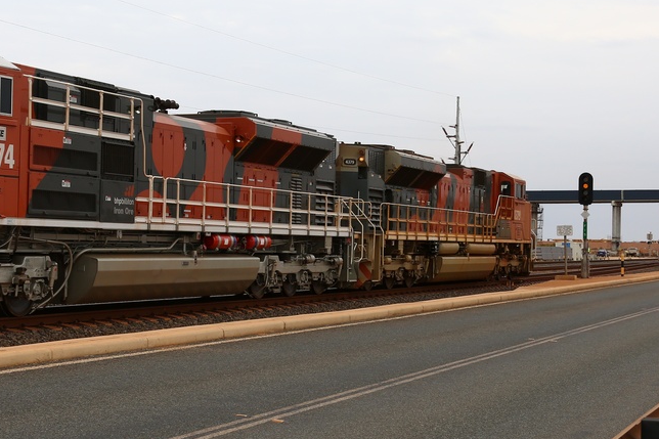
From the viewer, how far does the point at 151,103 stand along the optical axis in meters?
19.4

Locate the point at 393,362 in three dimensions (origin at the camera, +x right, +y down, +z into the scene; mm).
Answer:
(926, 2092, 14269)

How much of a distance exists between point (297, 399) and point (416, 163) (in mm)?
21229

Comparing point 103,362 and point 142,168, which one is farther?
point 142,168

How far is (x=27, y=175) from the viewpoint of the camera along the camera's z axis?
645 inches

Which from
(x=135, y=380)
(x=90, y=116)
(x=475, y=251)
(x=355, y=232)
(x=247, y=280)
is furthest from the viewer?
(x=475, y=251)

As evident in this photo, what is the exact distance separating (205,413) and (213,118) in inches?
562

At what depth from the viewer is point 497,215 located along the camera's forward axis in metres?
39.9

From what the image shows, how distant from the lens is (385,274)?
29976 mm

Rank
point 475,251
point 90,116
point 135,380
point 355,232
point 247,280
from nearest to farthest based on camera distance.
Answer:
1. point 135,380
2. point 90,116
3. point 247,280
4. point 355,232
5. point 475,251

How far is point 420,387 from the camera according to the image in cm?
1220

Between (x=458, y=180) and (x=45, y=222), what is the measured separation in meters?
22.0

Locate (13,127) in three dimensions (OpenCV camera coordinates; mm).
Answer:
(-5268, -1537, 15943)

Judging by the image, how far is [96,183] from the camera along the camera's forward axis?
17892mm

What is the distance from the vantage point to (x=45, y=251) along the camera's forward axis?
17.2m

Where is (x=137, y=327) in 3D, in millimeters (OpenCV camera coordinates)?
(-3446, 1947, 17277)

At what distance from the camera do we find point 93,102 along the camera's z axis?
17899 millimetres

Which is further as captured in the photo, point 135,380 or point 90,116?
point 90,116

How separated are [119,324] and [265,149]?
7766 millimetres

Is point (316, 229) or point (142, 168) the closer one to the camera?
point (142, 168)

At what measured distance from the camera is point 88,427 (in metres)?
9.03

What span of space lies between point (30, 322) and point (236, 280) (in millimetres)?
6544

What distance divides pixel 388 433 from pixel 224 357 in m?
4.99
